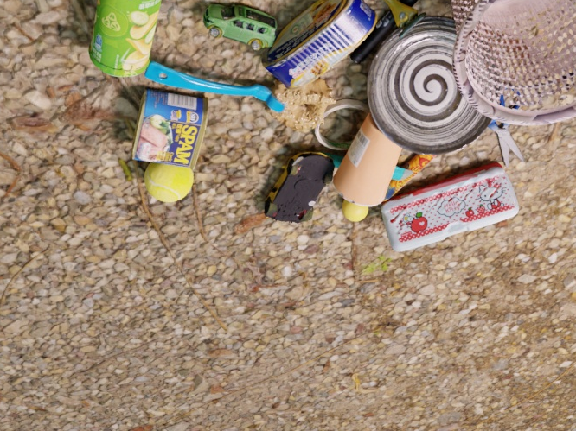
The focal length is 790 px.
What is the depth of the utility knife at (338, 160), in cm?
115.7
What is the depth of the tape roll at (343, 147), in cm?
110.7
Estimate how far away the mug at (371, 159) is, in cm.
108.5
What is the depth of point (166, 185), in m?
1.05
